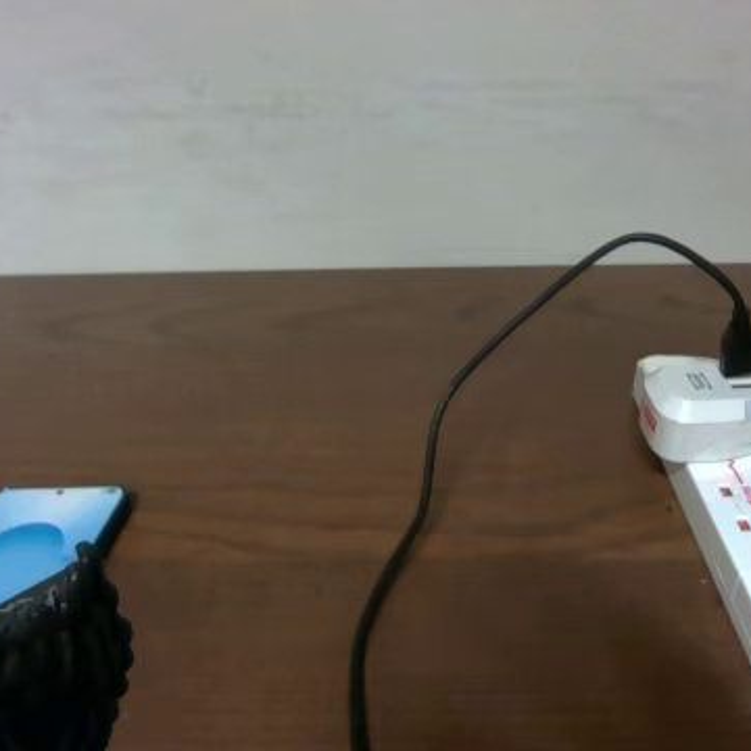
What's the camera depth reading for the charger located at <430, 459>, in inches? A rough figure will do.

14

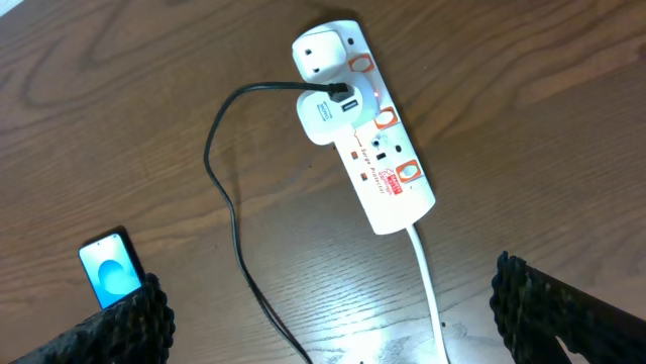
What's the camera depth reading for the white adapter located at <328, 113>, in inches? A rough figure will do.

11

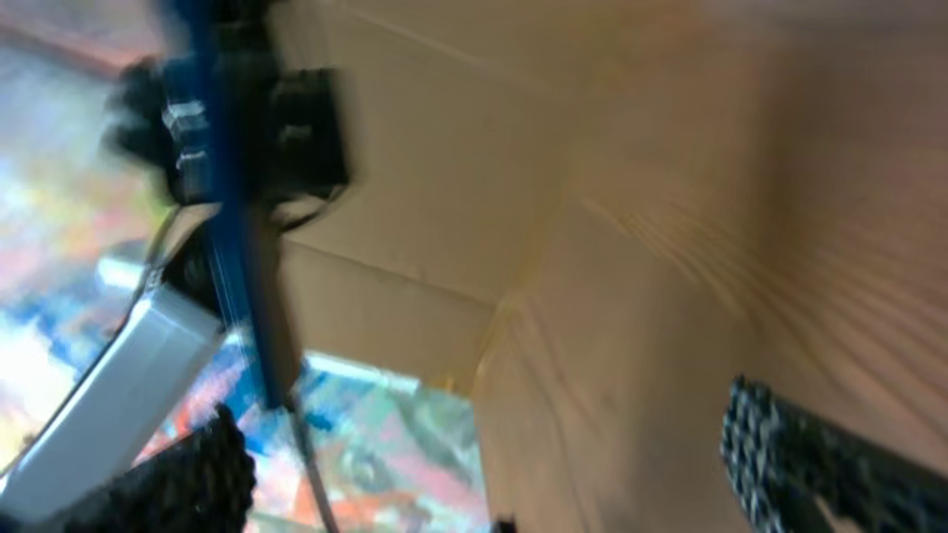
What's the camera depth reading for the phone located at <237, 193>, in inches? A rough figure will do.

6

